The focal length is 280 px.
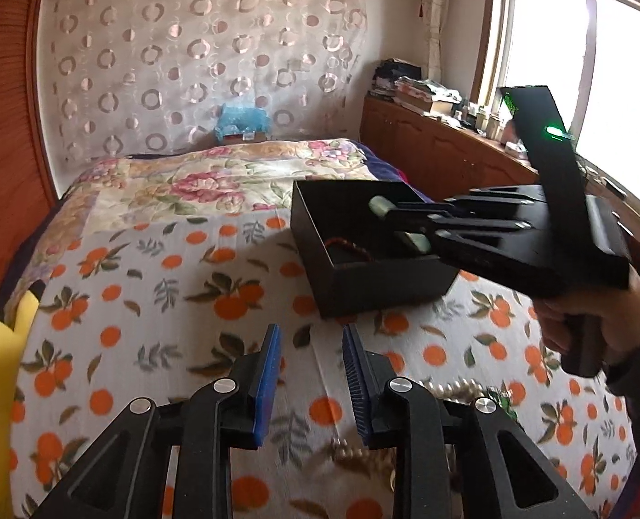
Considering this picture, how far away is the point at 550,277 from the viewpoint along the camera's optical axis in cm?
9.9

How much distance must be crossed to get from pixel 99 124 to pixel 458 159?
2.30 metres

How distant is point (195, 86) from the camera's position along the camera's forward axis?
4.917ft

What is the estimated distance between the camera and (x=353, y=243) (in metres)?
0.29

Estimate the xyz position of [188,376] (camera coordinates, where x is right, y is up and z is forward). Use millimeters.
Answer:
(-88, -80, 165)

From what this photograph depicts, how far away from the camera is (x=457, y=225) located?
0.16 m

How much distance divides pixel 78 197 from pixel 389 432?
1.20 m

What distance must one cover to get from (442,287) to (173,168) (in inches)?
47.16

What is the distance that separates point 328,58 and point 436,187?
1210 mm

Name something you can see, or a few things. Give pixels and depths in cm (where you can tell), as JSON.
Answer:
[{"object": "open black box", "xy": [373, 280], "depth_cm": 20.0}, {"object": "green jade bangle", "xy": [380, 205]}, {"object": "pearl necklace", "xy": [456, 393]}, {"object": "red cord bracelet", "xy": [348, 246]}, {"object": "cluttered wooden cabinet", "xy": [442, 142], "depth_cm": 146.6}, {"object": "floral quilt", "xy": [222, 179], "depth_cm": 102.6}]

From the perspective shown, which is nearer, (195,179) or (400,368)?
(400,368)

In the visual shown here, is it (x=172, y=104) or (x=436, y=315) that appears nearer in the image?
(x=436, y=315)

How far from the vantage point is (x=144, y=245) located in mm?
255

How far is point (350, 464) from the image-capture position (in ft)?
0.45

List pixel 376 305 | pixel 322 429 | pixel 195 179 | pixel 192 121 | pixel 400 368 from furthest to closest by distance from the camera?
1. pixel 192 121
2. pixel 195 179
3. pixel 376 305
4. pixel 400 368
5. pixel 322 429

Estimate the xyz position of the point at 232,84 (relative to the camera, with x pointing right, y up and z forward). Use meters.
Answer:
(-0.592, 1.208, 1.612)

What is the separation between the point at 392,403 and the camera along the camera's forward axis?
0.254ft

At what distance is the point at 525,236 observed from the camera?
4.63 inches
